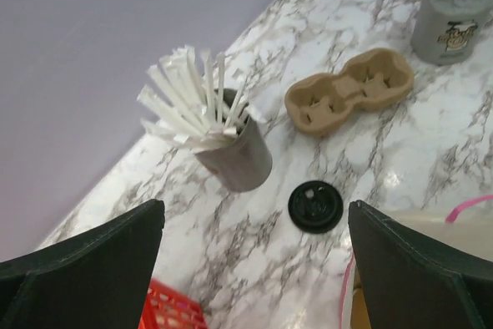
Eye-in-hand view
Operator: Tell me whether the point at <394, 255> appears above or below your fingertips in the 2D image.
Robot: below
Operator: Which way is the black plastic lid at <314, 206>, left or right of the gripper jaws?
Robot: right
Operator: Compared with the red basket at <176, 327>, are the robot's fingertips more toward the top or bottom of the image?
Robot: top
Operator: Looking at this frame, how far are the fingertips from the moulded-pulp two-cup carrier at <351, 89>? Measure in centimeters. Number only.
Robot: 44.9
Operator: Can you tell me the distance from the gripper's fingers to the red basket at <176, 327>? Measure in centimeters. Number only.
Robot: 28.5
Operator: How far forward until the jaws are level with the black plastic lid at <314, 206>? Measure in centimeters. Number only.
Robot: 20.3
